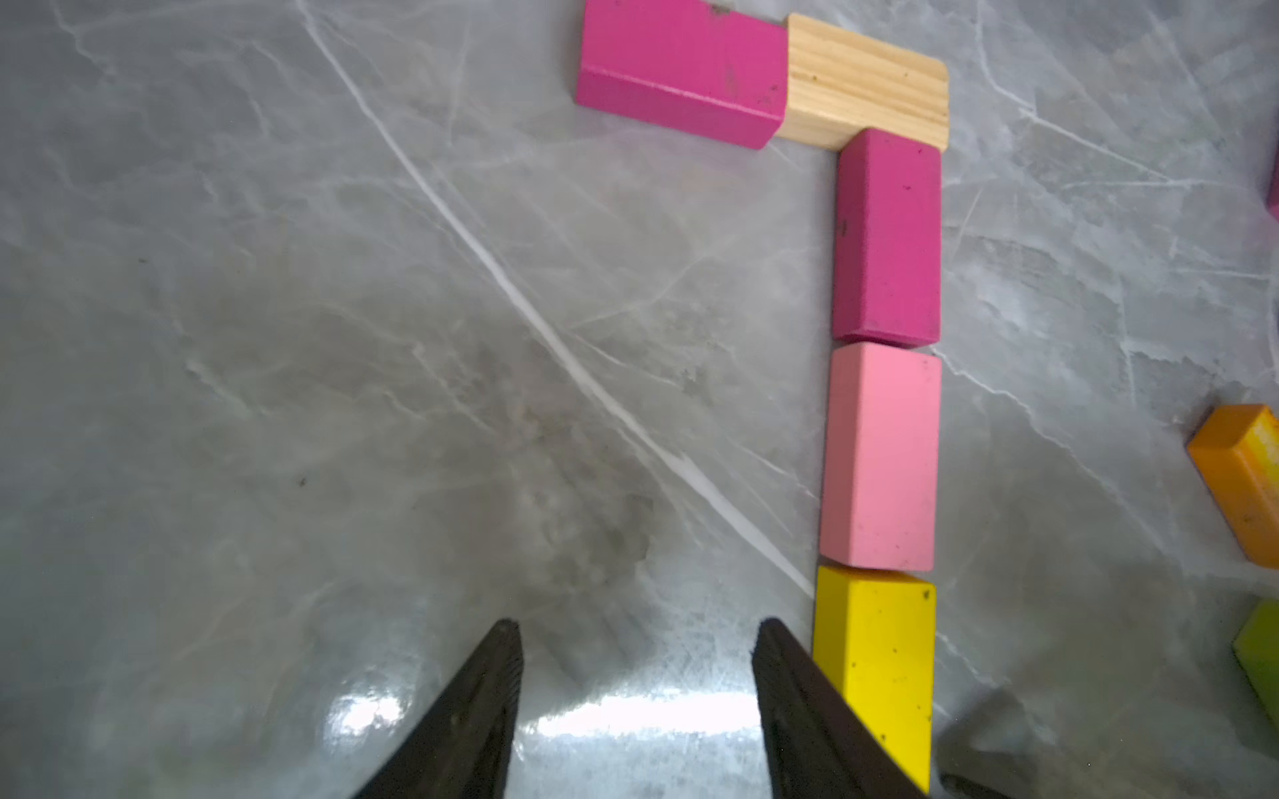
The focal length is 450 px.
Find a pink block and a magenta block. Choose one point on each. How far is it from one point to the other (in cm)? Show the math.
Pink block: pixel (879, 455), depth ≈ 13.0 cm
Magenta block: pixel (886, 236), depth ≈ 13.6 cm
Difference across the image ≈ 6.2 cm
Depth difference = 13.6 − 13.0 = 0.6 cm
Total distance = √(difference across the image² + depth difference²) = √(6.2² + 0.6²) = 6.2 cm
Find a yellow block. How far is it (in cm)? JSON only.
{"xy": [872, 666], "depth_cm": 12.5}
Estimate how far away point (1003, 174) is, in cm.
17.0
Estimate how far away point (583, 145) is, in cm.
13.0
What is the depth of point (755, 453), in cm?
13.6
